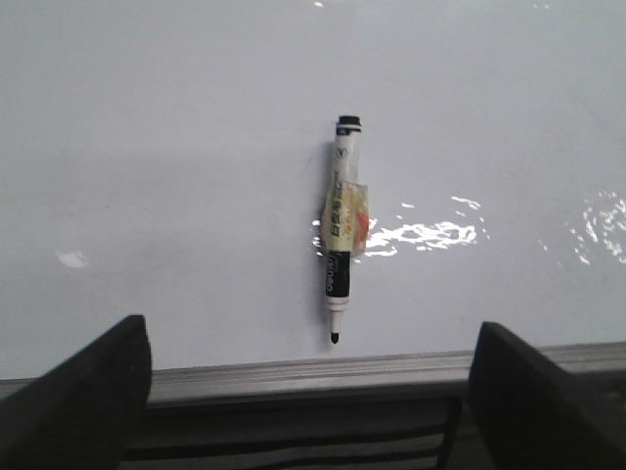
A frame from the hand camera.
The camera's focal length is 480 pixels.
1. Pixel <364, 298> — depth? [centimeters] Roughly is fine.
~31 cm
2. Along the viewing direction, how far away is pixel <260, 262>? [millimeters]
~304 mm
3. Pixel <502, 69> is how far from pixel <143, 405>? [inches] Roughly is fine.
~11 in
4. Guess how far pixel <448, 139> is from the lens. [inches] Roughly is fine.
~12 in
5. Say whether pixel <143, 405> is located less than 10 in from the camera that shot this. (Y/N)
Y
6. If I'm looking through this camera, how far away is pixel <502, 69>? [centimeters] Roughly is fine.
~31 cm
